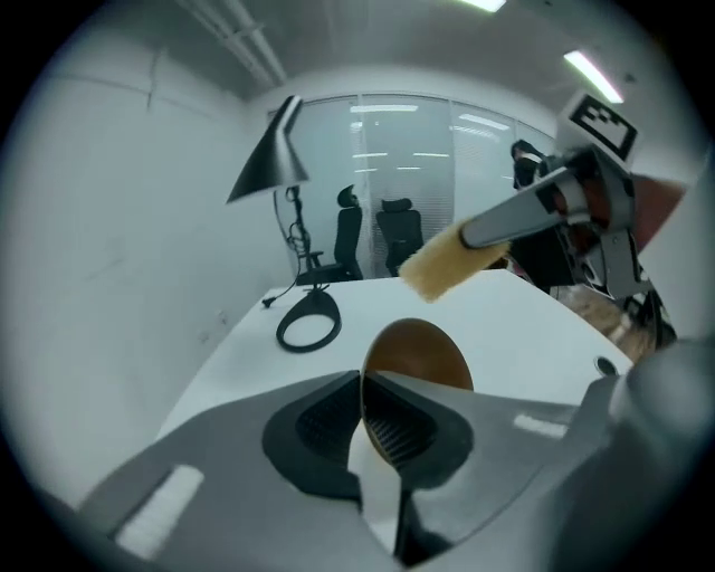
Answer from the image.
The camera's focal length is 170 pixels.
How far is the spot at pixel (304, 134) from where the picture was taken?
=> Approximately 145.3cm.
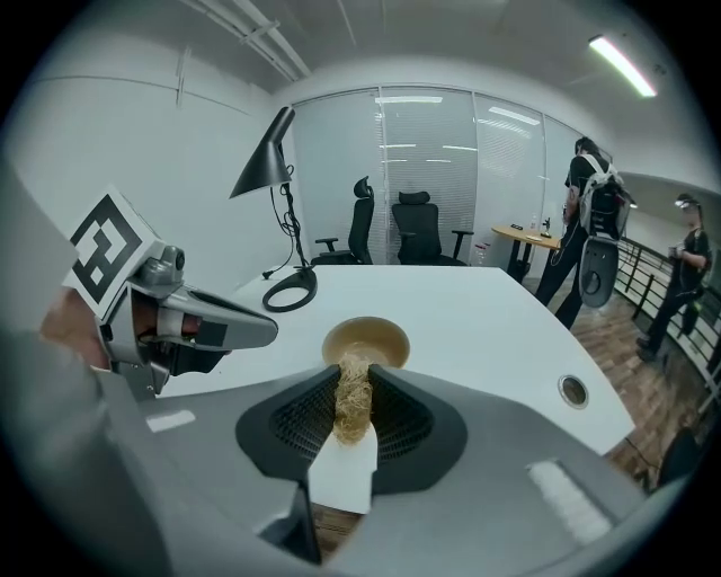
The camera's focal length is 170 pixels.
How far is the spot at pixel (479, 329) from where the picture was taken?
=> Approximately 27.8cm.
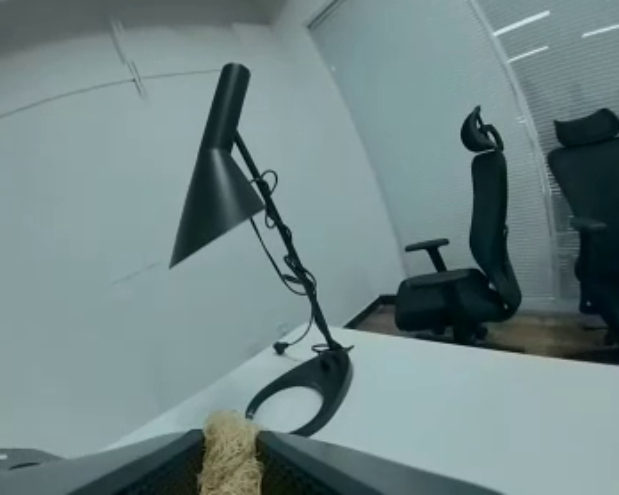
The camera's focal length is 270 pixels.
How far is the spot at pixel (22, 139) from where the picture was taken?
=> Approximately 83.5cm.
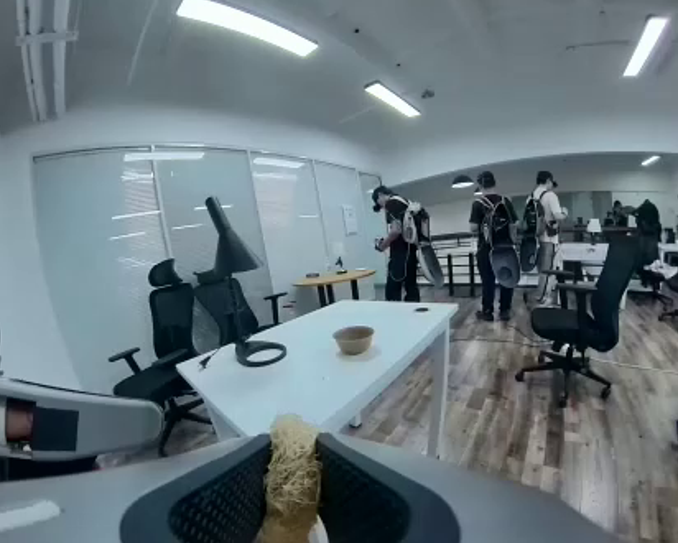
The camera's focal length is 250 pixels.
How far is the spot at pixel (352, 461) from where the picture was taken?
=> Approximately 7.0cm.
